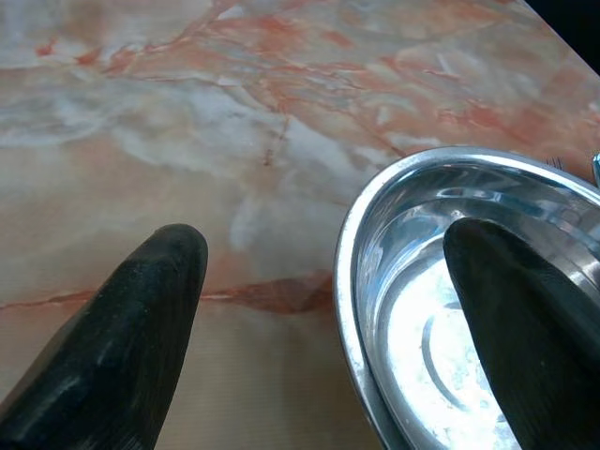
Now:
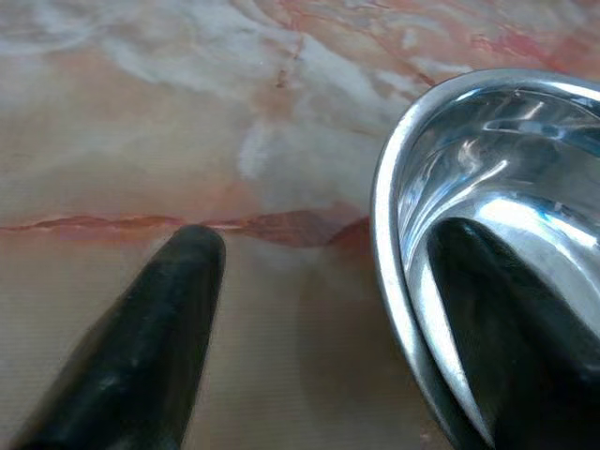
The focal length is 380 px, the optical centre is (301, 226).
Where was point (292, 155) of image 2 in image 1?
[277, 227]
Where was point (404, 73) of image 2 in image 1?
[379, 147]
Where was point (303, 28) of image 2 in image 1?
[288, 110]
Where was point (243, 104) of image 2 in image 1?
[234, 182]
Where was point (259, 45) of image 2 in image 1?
[249, 127]
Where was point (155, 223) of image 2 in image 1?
hidden
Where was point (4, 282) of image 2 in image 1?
[19, 354]
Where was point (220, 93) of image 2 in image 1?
[214, 173]
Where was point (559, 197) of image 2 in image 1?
hidden
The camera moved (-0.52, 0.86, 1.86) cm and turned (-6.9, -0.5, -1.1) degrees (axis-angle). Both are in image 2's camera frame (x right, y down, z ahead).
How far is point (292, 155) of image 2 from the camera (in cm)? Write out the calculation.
In image 1: (277, 227)
Lens distortion: small
Corrected for the turn = (277, 227) rotated by (6.9, 0.5, 1.1) degrees = (281, 181)
Parallax in y = 181 - 155 = 26 px
Pixels from centre = 181 - 226 = -45 px
Depth = (focal length · move down - pixels from centre · move ahead) / parallax = (380 · 0.86 - (-45) · 1.86) / 26 = (326.8 - (-83.7)) / 26 = 410.5 / 26 = 15.8 cm
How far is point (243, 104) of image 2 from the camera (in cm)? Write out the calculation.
In image 1: (234, 182)
Lens distortion: small
Corrected for the turn = (234, 182) rotated by (6.9, 0.5, 1.1) degrees = (237, 134)
Parallax in y = 134 - 104 = 30 px
Pixels from centre = 134 - 226 = -92 px
Depth = (focal length · move down - pixels from centre · move ahead) / parallax = (380 · 0.86 - (-92) · 1.86) / 30 = (326.8 - (-171.12)) / 30 = 497.92 / 30 = 16.6 cm
